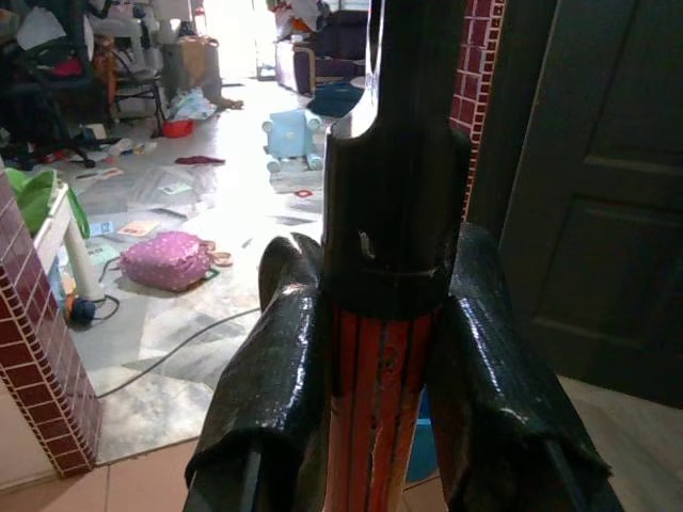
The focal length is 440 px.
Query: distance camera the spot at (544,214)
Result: about 97.4 centimeters
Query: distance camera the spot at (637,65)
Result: about 80.2 centimeters
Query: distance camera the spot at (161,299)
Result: about 140.2 centimeters
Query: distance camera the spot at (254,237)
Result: about 175.7 centimeters
